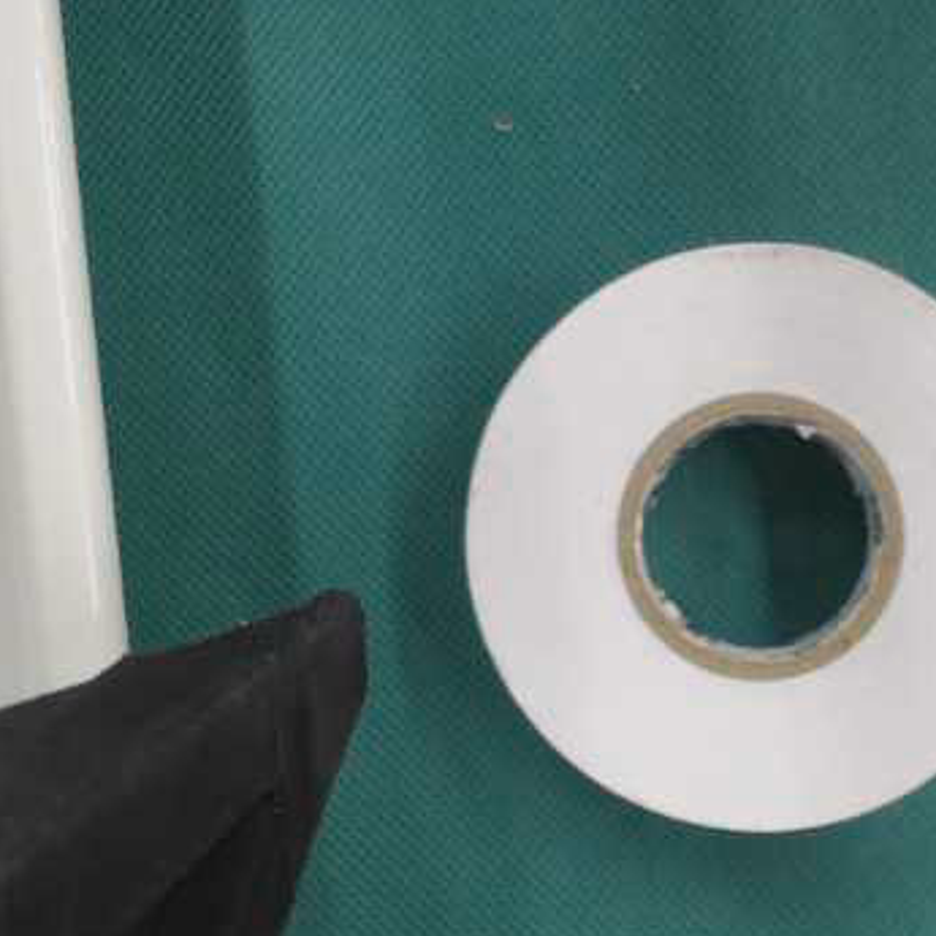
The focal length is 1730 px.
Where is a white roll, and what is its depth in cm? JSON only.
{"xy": [820, 728], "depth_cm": 22.3}
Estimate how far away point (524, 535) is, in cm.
22.3
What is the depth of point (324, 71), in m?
0.241
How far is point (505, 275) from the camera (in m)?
0.241
